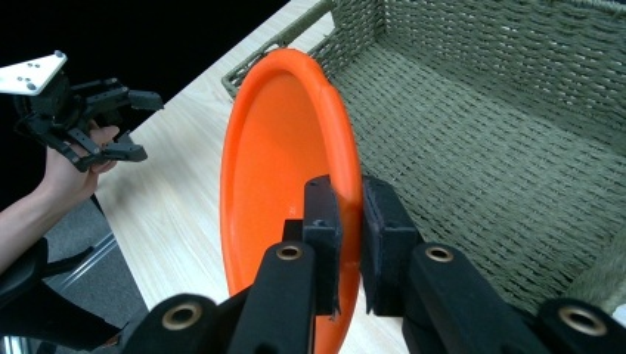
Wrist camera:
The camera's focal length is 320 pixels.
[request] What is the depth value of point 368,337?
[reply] 30.3 cm
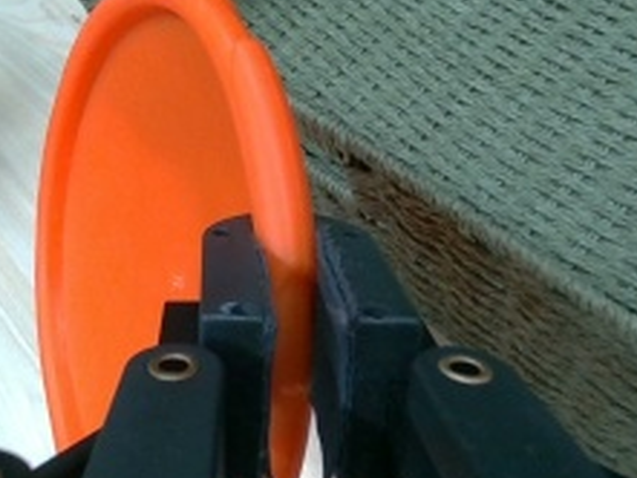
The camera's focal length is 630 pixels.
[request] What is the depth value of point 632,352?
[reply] 18.6 cm
